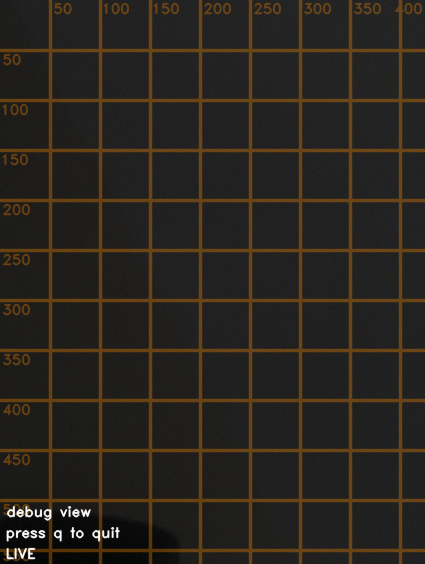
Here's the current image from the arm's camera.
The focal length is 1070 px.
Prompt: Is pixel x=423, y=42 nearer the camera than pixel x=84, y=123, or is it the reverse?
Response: pixel x=423, y=42

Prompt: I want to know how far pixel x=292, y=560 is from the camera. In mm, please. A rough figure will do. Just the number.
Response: 1315

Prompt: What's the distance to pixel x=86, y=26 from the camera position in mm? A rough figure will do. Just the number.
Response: 879

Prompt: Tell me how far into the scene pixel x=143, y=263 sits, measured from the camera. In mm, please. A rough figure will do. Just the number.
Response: 1046

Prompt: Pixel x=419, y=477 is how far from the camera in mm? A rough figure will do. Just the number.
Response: 1167

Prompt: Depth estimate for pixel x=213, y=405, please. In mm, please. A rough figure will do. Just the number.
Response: 1161

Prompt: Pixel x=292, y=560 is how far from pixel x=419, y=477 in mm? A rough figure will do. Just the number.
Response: 225

